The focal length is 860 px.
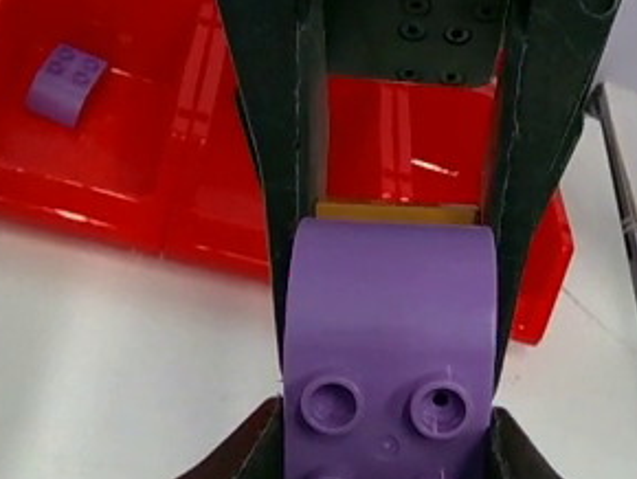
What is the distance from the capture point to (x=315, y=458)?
0.419ft

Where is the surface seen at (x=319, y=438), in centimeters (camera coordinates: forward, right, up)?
(12.8, 0.0, -3.0)

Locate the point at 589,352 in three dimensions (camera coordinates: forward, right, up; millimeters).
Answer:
(587, 192, -80)

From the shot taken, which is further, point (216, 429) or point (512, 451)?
point (216, 429)

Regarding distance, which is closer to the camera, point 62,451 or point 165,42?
point 62,451

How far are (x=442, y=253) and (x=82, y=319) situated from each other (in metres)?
0.375

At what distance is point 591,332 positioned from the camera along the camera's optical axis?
0.602m

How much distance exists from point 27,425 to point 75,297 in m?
0.082

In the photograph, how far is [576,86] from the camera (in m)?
0.145

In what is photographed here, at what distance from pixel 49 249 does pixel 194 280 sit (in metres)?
0.081

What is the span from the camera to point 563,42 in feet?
0.468

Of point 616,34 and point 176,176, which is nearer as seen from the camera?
point 176,176

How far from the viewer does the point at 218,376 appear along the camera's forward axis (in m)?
0.478

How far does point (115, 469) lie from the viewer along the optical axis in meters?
0.424

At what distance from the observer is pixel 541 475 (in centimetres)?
10.5

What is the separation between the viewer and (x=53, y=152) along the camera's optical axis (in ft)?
1.789

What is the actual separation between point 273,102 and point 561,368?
464 millimetres
